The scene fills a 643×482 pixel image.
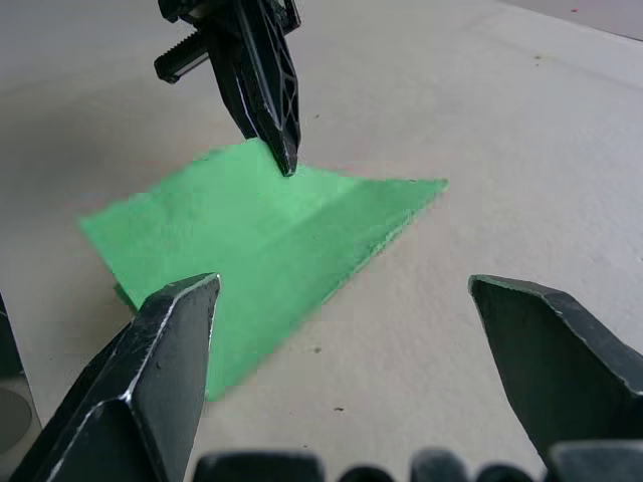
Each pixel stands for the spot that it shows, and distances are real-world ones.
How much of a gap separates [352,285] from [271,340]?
0.127ft

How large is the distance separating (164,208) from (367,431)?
10.2 centimetres

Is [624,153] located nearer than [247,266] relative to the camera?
No

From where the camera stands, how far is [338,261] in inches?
6.61

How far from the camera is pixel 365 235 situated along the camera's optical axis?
0.579ft

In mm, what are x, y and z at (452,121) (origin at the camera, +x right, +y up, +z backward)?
(77, 71, -231)

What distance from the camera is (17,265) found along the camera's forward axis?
0.187m

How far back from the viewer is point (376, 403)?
0.430 feet

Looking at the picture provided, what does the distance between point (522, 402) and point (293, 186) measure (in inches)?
5.03

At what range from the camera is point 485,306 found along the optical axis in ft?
0.324

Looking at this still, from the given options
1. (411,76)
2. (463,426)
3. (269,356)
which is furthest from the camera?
(411,76)

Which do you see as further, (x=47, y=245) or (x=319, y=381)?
(x=47, y=245)

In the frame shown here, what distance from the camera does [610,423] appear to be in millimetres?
61

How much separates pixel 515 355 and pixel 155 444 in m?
0.074

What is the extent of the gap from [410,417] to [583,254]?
0.344 ft

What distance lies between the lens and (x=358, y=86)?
26.0cm

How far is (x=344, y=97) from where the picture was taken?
25.3 centimetres

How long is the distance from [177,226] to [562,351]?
0.398 ft

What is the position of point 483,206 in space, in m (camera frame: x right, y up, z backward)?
(0.078, 0.016, -0.188)

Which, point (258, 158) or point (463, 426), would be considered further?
point (258, 158)

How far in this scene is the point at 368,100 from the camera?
25.0 centimetres

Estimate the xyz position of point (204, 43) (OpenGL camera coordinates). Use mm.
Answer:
(-53, 89, -175)

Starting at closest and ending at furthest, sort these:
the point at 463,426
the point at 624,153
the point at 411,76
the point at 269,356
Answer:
the point at 463,426, the point at 269,356, the point at 624,153, the point at 411,76
